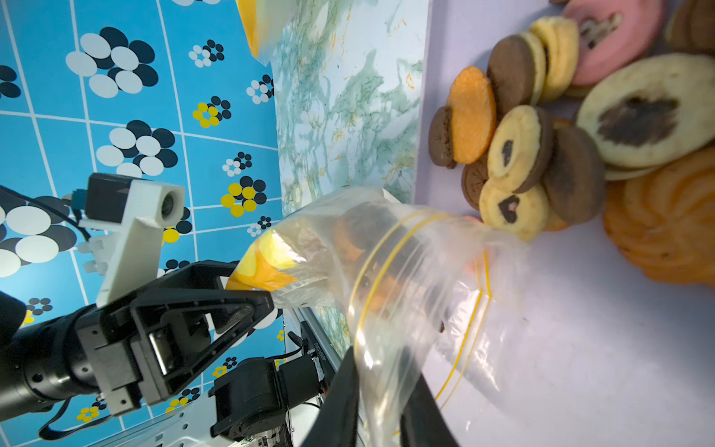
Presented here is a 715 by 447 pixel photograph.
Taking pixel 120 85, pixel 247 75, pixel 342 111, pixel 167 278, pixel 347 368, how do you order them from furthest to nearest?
pixel 247 75, pixel 120 85, pixel 342 111, pixel 167 278, pixel 347 368

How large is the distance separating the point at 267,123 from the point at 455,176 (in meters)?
0.566

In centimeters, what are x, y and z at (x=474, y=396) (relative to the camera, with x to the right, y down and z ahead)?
(6.4, 10.3, 15.5)

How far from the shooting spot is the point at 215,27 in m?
0.507

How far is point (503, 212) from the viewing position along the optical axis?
112 mm

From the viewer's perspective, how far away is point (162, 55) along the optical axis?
47.2cm

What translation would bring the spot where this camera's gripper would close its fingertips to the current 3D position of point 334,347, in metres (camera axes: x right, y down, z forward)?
(-0.057, 0.131, 0.283)

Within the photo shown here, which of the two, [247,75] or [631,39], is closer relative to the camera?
[631,39]

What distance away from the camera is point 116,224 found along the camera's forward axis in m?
0.175

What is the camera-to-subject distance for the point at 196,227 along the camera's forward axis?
553 millimetres

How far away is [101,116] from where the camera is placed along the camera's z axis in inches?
17.39

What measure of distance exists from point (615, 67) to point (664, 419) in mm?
114

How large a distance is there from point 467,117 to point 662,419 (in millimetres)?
131

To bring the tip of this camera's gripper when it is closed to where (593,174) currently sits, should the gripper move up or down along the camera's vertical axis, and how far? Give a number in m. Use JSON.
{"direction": "up", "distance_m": 0.063}

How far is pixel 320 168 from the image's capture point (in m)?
0.344

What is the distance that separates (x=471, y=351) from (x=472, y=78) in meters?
0.143

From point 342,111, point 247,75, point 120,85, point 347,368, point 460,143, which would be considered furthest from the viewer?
point 247,75

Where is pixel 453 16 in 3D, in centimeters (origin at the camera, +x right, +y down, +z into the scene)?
(4.6, -10.7, 14.1)

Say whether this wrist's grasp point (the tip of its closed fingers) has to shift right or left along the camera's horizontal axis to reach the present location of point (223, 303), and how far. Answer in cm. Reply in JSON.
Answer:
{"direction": "left", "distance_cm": 10.8}

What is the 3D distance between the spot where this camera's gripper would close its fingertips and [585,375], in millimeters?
91

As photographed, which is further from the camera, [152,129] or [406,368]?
[152,129]

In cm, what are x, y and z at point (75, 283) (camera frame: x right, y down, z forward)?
(-55.9, 11.3, 47.1)

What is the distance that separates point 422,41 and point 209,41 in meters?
0.547

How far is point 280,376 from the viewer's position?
39.9 centimetres

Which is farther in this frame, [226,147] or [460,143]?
[226,147]

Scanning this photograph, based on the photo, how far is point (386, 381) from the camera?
7.4 cm

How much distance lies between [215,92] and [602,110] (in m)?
0.643
